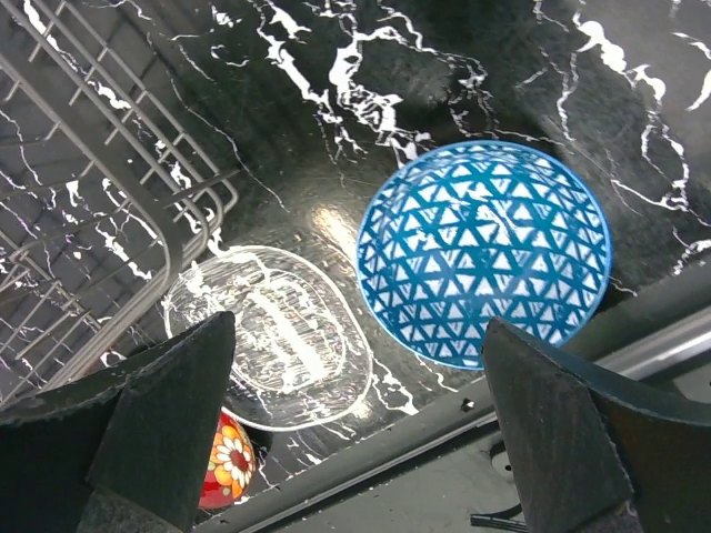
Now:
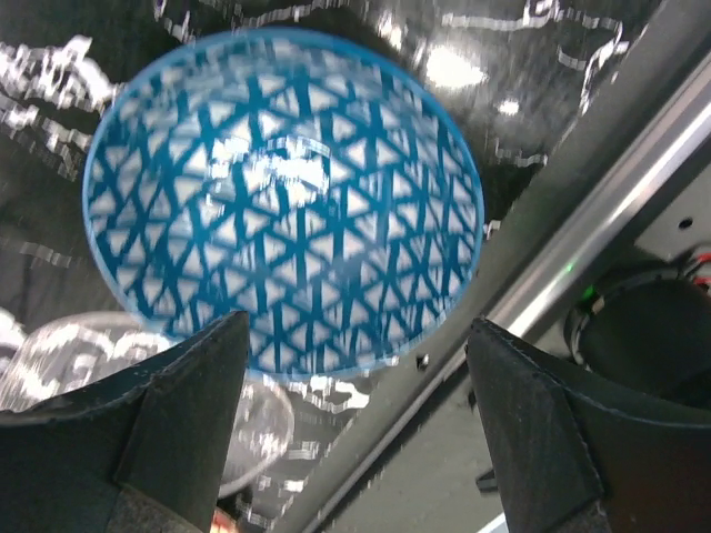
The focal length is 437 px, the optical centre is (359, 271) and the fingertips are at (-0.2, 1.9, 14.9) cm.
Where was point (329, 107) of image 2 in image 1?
[523, 198]
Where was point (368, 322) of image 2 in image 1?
[478, 341]
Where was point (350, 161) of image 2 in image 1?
[514, 237]
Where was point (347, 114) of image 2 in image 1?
[531, 208]
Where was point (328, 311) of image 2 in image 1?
[451, 322]
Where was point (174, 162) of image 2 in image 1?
[418, 186]
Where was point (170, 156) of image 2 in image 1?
[420, 182]
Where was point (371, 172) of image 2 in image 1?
[523, 249]
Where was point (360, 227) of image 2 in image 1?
[496, 278]
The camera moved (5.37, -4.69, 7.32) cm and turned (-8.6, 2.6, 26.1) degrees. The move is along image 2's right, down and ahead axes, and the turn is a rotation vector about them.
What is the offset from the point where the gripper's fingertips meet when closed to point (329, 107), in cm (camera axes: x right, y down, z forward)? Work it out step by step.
Same point in image 1: (523, 198)
Lens distortion: small
With the camera's turn undone = (523, 198) rotated by (8.6, -2.6, -26.1) degrees = (444, 68)
Shift in x = 444 - 329 = 115 px
Pixels from centre = 444 - 359 = 85 px
Depth = (focal length * move right - pixels from centre * move ahead) / shift = (437 * 5.37 - 85 * 7.32) / 115 = (2346.69 - 622.2) / 115 = 1724.49 / 115 = 15.0 cm
Right of the camera = (x - centre x) * depth / focal length = (329 - 359) * 15.0 / 437 = -1.0 cm
Down from the camera = (y - centre y) * depth / focal length = (107 - 271) * 15.0 / 437 = -5.6 cm
Offset = (right, down, depth) - fingertips = (-1.0, -5.6, 15.0) - (-0.2, 1.9, 14.9) = (-0.8, -7.5, 0.1) cm
Would closing now pinch that exact spot? no
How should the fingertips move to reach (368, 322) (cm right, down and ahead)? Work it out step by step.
Same point in image 1: (478, 341)
Lens distortion: small
With the camera's turn undone = (478, 341) rotated by (8.6, -2.6, -26.1) degrees = (461, 223)
Shift in y = 223 - 322 = -99 px
Pixels from centre = 223 - 271 = -48 px
Depth = (focal length * move down - pixels from centre * move ahead) / shift = (437 * (-4.69) - (-48) * 7.32) / (-99) = (-2049.53 - (-351.36)) / (-99) = -1698.17 / (-99) = 17.2 cm
Right of the camera = (x - centre x) * depth / focal length = (368 - 359) * 17.2 / 437 = 0.4 cm
Down from the camera = (y - centre y) * depth / focal length = (322 - 271) * 17.2 / 437 = 2.0 cm
Offset = (right, down, depth) - fingertips = (0.4, 2.0, 17.2) - (-0.2, 1.9, 14.9) = (0.6, 0.1, 2.3) cm
Would closing now pinch that exact spot? no
